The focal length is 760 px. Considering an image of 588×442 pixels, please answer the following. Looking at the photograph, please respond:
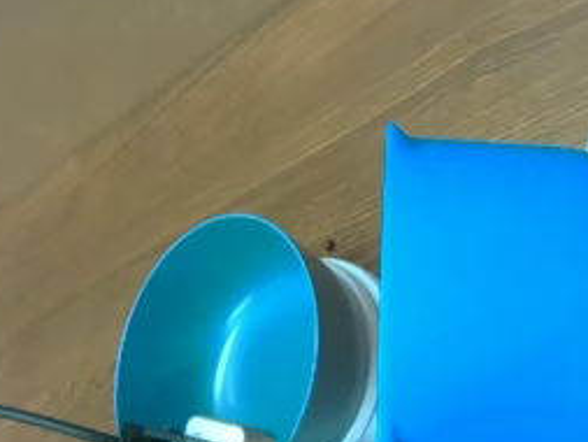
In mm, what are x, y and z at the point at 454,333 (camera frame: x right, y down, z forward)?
(19, 13, 88)

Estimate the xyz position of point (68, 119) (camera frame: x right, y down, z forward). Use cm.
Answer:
(-21.3, -9.5, 78.3)

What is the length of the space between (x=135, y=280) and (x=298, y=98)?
216mm

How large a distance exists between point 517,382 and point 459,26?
45.5cm

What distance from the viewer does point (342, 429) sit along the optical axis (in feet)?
1.308

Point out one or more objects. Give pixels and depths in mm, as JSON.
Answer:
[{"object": "small blue scoop", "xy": [528, 345], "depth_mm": 87}, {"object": "bowl", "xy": [214, 333], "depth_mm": 500}]

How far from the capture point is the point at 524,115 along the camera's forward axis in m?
0.448

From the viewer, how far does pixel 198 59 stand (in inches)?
28.00

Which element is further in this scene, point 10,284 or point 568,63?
point 10,284

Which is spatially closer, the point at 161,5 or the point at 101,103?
the point at 161,5

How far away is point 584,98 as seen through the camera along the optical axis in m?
0.423

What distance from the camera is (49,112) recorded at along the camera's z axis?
77.1 centimetres

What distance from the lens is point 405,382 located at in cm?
8.7

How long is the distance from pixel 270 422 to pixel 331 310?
0.370 ft

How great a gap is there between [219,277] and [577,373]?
15.98 inches

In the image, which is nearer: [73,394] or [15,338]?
[73,394]

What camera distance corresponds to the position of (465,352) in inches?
3.44

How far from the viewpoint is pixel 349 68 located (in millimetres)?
571
